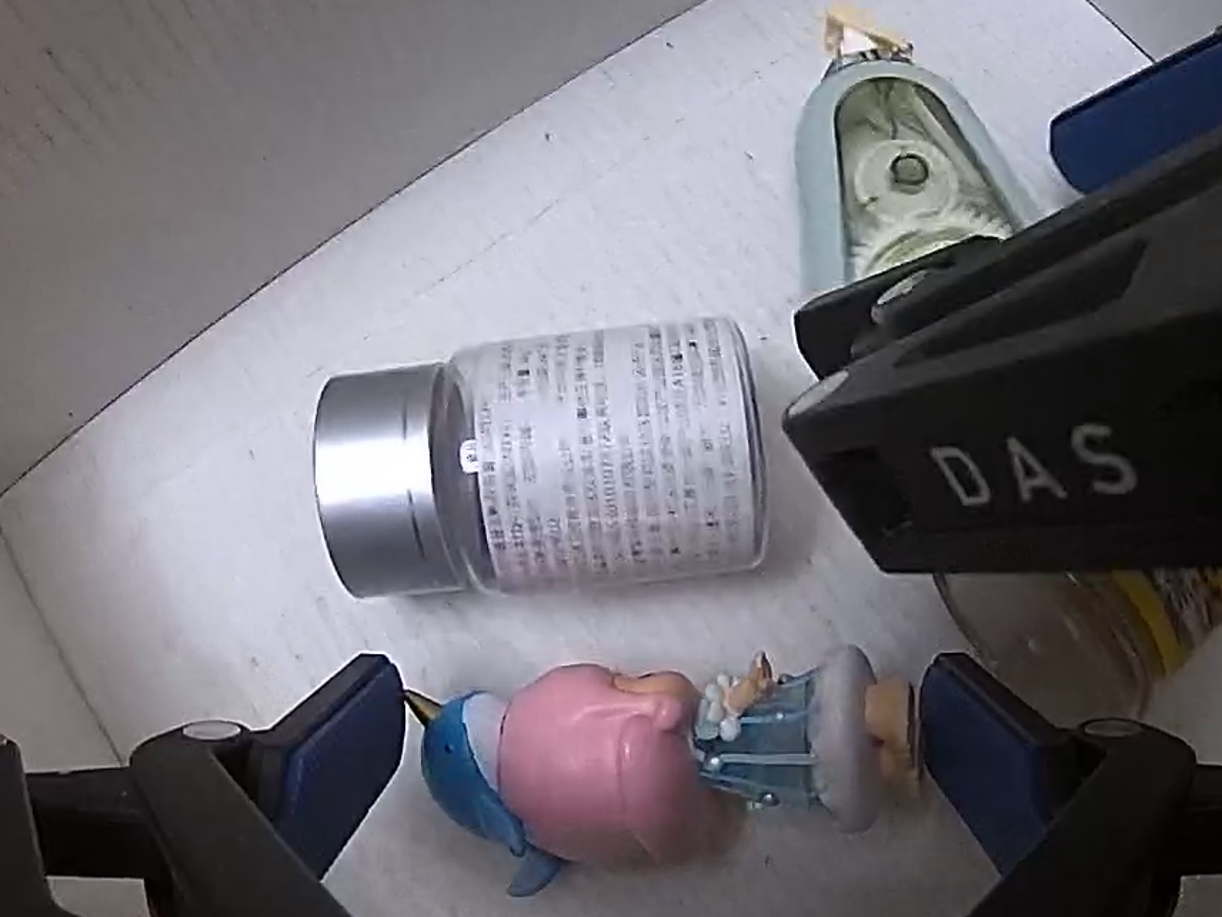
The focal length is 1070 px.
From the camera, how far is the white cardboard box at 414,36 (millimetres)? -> Somewhere near 180 mm.
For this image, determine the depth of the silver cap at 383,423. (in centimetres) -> Roughly 15.7 cm.
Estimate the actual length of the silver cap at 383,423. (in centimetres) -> 3.5 cm.
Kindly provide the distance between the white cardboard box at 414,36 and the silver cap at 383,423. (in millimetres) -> 73 mm or so.
